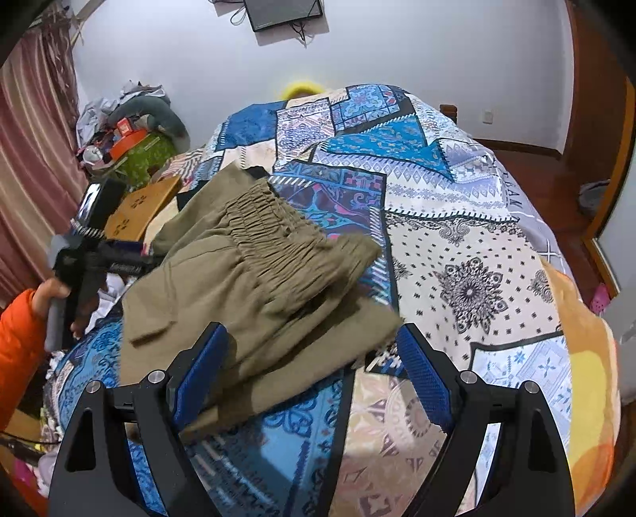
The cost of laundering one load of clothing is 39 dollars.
Input: Which of these is closer to the viewer: pixel (382, 300) or the khaki pants located at (254, 286)?
Output: the khaki pants located at (254, 286)
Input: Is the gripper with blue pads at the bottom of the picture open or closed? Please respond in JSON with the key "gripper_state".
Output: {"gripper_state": "open"}
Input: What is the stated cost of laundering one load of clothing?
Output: 39 dollars
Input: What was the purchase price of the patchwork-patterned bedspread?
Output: The purchase price of the bedspread cannot be determined from the photo.
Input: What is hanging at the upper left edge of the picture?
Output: It is a reddish striped curtain.
